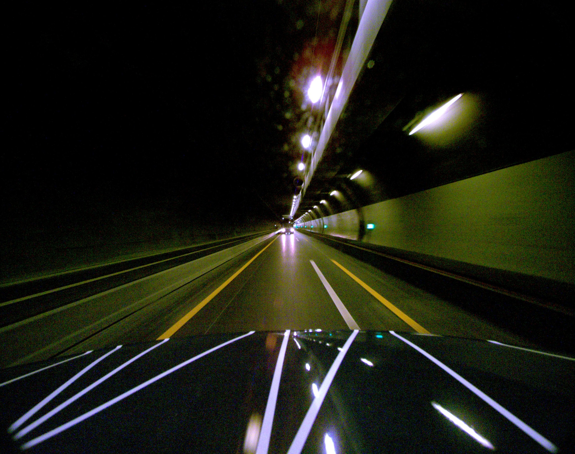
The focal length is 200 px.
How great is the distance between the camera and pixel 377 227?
15.0 metres

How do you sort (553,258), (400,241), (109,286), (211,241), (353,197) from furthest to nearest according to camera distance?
(211,241) → (353,197) → (400,241) → (109,286) → (553,258)

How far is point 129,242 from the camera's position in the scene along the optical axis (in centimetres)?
1292

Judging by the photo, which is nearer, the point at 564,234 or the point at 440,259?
the point at 564,234

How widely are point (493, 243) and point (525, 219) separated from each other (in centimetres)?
113

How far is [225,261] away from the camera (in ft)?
29.9

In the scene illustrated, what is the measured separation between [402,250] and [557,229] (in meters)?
6.56

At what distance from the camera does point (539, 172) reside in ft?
16.5

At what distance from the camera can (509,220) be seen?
590cm

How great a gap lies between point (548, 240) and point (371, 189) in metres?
9.28

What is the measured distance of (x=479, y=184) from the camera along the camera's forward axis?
6579mm

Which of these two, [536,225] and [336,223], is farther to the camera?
[336,223]

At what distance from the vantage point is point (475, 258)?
272 inches

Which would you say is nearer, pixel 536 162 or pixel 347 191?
pixel 536 162

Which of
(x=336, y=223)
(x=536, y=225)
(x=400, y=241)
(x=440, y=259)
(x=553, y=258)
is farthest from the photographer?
(x=336, y=223)

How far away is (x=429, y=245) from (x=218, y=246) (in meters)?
15.8

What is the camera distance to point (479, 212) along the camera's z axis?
268 inches

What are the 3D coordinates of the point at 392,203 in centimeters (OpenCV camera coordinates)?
(630, -156, 1225)

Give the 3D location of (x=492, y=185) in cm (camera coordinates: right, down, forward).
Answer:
(624, -132, 617)

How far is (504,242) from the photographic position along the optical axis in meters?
6.06

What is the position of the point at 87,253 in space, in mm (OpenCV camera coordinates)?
(-10141, 1208, 10188)

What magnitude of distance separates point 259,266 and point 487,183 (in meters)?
8.35

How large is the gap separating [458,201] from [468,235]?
51.5 inches
